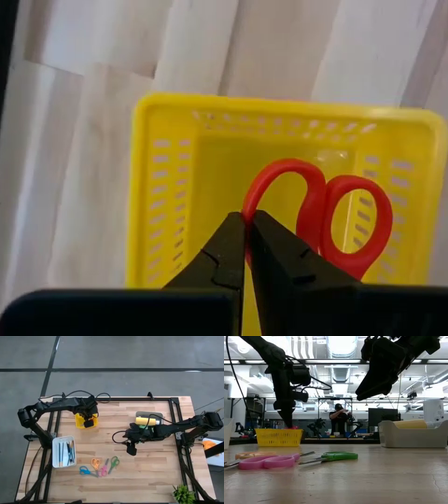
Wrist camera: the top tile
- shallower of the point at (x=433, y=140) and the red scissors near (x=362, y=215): the point at (x=433, y=140)
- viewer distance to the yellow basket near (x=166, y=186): 14.6 centimeters
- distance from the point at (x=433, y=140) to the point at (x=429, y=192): 1.9 centimeters
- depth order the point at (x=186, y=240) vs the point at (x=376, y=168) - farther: the point at (x=186, y=240)
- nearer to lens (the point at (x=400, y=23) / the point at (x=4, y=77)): the point at (x=400, y=23)
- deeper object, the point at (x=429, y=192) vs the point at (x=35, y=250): the point at (x=35, y=250)
